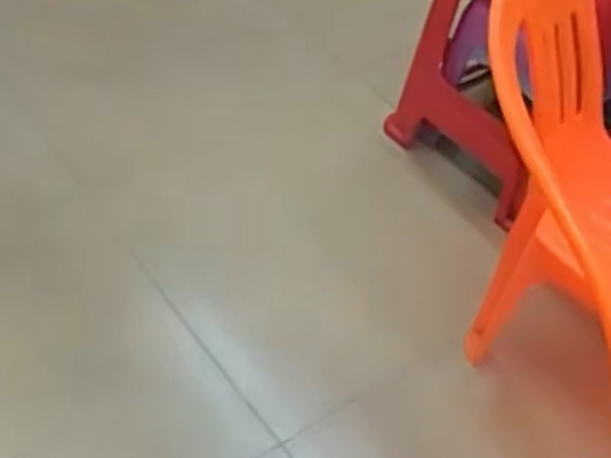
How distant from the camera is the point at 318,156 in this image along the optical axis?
174.4cm

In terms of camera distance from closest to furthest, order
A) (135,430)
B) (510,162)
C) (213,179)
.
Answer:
(135,430)
(510,162)
(213,179)

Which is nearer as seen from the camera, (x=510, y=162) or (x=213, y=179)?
(x=510, y=162)

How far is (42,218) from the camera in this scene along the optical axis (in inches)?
62.00

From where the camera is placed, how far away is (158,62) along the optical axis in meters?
1.74

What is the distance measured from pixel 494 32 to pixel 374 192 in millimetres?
574

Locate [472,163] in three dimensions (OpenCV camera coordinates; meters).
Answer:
(0.291, -0.114, 1.681)

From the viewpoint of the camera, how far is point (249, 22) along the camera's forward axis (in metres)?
1.64

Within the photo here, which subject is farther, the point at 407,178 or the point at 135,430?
the point at 407,178

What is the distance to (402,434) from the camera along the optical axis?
1326 mm

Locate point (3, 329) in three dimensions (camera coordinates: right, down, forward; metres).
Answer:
(-0.444, 0.148, 1.424)

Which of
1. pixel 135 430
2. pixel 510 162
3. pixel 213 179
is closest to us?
pixel 135 430

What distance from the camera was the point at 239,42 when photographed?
5.528 ft

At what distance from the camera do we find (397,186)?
173.0 cm

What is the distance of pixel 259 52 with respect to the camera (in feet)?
5.54

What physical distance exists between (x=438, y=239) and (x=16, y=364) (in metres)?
0.75

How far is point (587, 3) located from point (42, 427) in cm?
91.8

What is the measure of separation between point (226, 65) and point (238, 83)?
4.0 centimetres

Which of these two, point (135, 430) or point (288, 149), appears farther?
point (288, 149)

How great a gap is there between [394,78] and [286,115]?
0.660ft

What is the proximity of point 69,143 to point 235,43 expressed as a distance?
0.35 meters

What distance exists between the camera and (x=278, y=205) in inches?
69.88

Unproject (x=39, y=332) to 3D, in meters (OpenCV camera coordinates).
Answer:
(-0.389, 0.151, 1.414)
